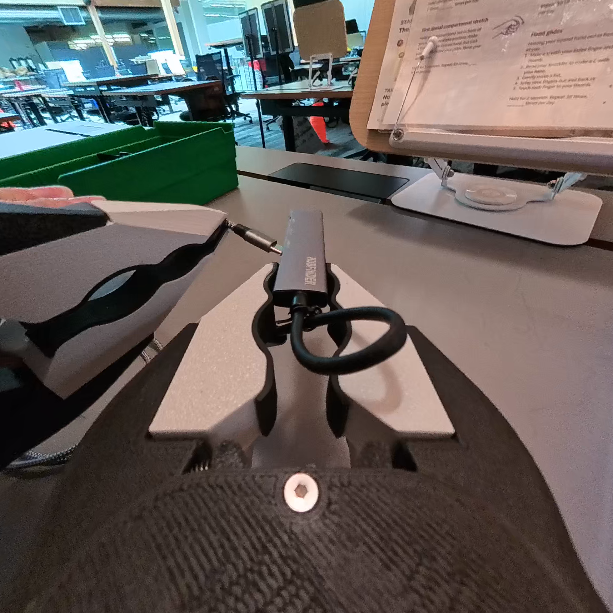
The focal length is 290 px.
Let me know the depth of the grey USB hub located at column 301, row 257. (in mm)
Approximately 136 mm
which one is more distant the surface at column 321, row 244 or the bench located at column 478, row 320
The bench located at column 478, row 320
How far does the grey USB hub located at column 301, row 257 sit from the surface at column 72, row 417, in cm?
Approximately 11.7 cm
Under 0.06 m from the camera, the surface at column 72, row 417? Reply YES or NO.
NO
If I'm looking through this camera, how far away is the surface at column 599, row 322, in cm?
Approximately 23.1 cm
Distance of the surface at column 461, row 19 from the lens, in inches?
Approximately 10.4 in
